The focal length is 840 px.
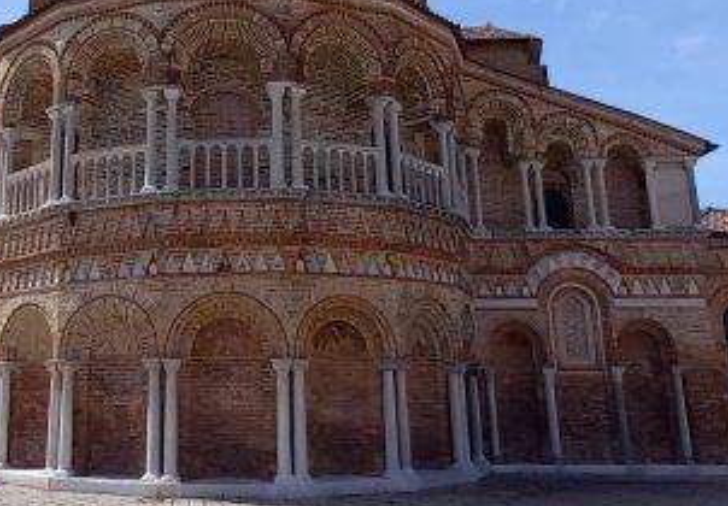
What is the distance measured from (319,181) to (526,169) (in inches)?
261

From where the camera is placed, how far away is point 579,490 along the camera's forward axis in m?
15.7

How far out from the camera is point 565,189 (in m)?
20.1

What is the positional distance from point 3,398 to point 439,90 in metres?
9.98

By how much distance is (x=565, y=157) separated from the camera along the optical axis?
20.2 m

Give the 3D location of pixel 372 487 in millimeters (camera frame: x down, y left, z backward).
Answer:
(3574, -31, -13759)

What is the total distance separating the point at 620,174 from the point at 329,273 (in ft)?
30.9

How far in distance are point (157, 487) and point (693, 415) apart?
11200 mm

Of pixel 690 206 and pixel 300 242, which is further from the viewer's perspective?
pixel 690 206

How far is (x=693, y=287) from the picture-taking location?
1918 cm

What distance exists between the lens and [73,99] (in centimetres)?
1432

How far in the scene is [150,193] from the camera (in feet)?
43.8

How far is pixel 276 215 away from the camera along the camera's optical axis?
44.3 ft

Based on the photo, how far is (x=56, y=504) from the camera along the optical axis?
11995 mm

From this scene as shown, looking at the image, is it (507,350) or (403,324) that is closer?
(403,324)

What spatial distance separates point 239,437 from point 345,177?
464 cm

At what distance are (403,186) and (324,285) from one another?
2654 millimetres

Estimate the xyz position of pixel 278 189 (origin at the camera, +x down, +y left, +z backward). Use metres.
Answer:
(-1.05, 1.41, -13.52)

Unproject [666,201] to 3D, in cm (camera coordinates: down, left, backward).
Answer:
(-126, -649, -1997)

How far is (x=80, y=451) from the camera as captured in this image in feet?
45.2

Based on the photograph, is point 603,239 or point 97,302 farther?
point 603,239
